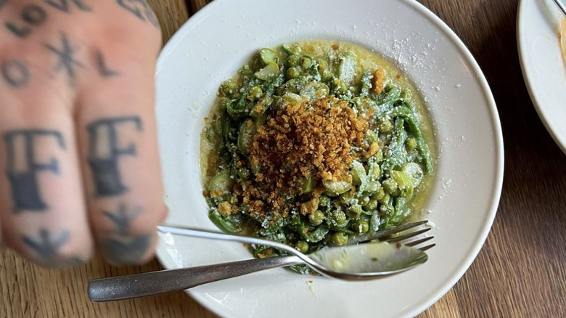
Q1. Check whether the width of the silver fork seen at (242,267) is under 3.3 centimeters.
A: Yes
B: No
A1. A

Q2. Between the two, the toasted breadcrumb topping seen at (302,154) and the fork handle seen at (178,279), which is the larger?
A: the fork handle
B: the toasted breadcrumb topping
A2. A

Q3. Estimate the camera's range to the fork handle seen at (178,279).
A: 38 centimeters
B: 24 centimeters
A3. A

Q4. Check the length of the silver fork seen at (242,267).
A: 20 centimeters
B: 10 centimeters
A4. A

